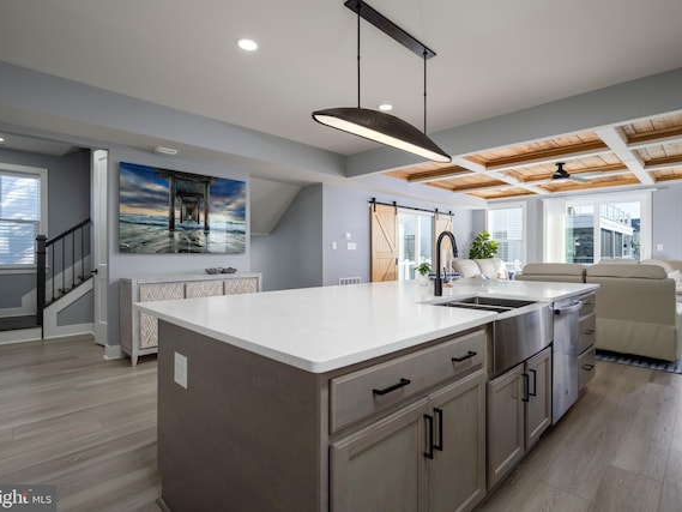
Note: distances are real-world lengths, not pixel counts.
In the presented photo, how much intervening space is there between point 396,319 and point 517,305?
3.74 ft

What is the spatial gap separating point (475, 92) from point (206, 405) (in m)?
3.44

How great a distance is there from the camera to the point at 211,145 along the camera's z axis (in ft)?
13.7

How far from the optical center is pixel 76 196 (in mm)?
6319

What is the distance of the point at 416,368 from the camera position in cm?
120

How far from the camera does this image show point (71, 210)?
6282 mm

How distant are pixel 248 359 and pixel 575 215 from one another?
29.4 ft

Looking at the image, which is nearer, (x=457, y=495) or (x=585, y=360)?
(x=457, y=495)

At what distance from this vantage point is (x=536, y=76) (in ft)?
10.1

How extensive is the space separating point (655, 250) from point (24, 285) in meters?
11.0

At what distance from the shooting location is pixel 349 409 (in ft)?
3.28

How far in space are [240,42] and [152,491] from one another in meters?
2.79

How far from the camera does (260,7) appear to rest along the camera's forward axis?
2290mm

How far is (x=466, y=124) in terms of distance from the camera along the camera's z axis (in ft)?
14.1

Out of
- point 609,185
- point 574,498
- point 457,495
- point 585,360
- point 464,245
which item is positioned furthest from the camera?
point 464,245

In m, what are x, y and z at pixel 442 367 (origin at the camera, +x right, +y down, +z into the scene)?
(0.37, 0.40, 1.32)

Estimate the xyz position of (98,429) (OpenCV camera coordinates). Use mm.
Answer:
(-1550, 1117, 2449)

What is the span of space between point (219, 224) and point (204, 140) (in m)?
1.20

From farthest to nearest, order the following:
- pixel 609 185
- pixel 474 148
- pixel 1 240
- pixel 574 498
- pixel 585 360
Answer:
pixel 609 185
pixel 1 240
pixel 474 148
pixel 585 360
pixel 574 498

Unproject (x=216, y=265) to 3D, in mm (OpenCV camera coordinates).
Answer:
(-1652, 127, 5010)

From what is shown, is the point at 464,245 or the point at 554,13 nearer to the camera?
the point at 554,13

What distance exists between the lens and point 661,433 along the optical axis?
2.22 m

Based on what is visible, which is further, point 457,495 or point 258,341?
point 457,495
